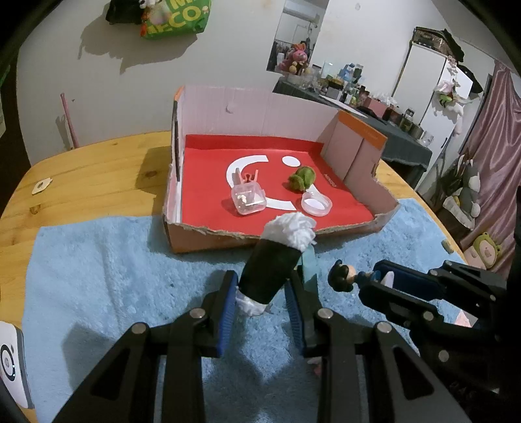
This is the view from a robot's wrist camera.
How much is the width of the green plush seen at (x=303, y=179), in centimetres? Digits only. 3.0
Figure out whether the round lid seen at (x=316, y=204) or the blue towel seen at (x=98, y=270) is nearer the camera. blue towel
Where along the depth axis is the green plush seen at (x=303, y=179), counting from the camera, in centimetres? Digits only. 26.4
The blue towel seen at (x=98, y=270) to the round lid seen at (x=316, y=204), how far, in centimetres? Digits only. 26.9
